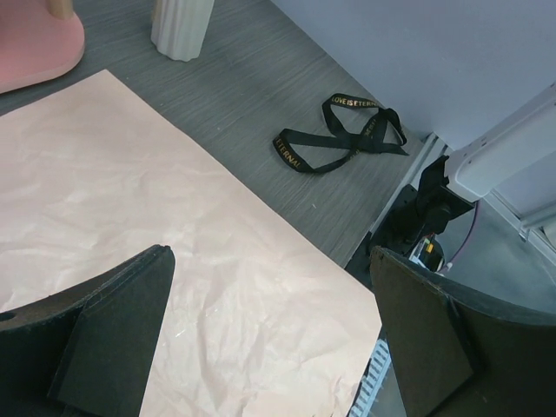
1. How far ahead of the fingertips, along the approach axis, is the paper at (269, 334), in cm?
7.1 cm
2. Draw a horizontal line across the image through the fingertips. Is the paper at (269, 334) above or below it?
below
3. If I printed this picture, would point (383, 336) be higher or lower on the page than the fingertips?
lower
